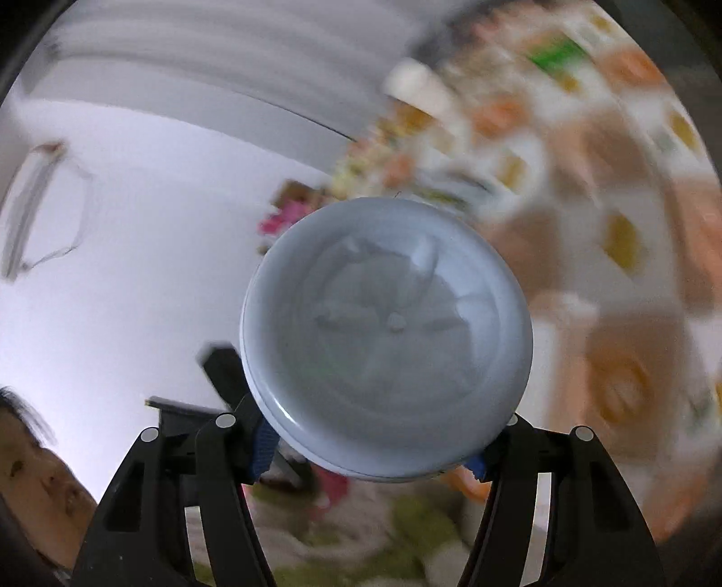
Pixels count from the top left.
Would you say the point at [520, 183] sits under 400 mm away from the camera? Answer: yes
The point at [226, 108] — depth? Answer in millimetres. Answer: 878
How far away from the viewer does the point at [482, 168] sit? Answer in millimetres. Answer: 251
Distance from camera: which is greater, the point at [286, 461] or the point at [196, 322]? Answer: point at [196, 322]
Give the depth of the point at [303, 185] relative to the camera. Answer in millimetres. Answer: 1262
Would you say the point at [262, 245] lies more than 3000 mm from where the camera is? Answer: no
